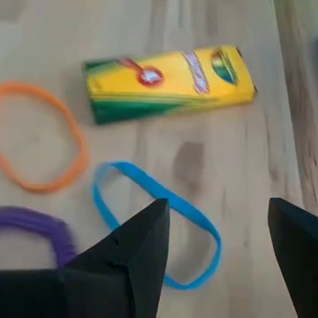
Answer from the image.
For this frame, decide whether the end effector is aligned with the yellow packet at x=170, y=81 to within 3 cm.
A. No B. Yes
A.
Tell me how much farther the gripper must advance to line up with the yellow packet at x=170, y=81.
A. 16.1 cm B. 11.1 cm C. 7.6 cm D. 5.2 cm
C.
